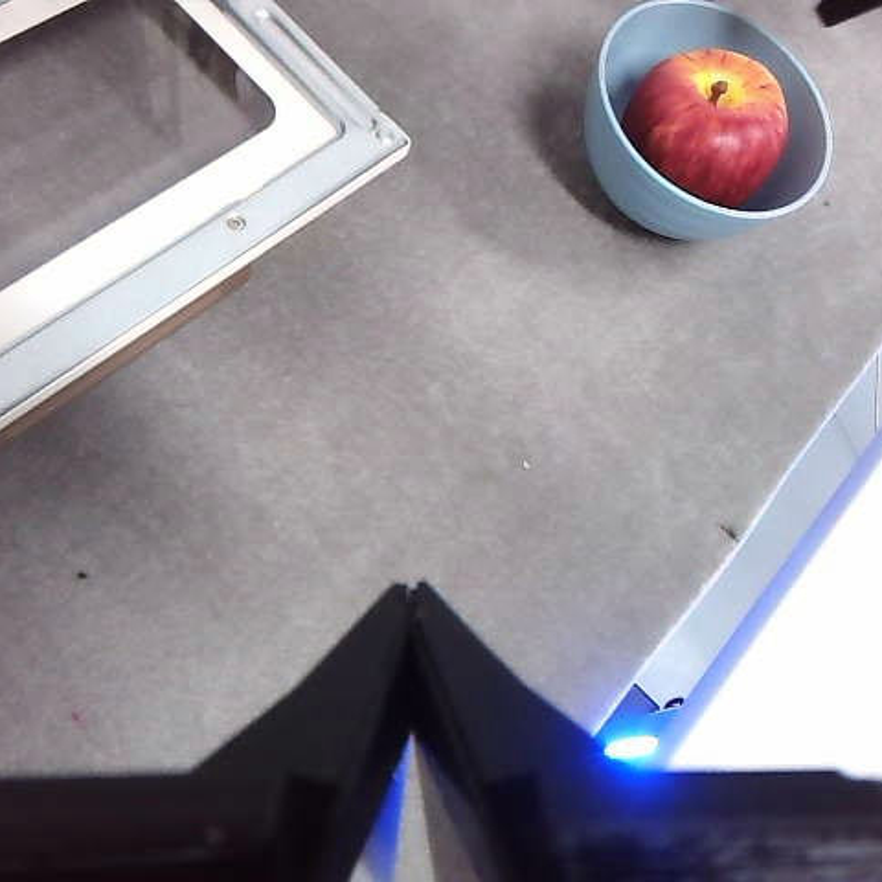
1. how far is the blue bowl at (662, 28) off the gripper line vertically in the hand cam
A rough figure will do.
Up: 12 cm.
2. how far is the apple off the gripper line vertically in the hand cam
A rough figure will do.
Up: 8 cm.
3. Determine whether the apple is positioned to the right of the gripper in the frame. (Y/N)
Y.
4. Would lining up on the blue bowl mean heading right? (Y/N)
Y.
5. How far in front of the end effector tip, along its axis, is the apple? A rough figure will do.
About 30 cm.
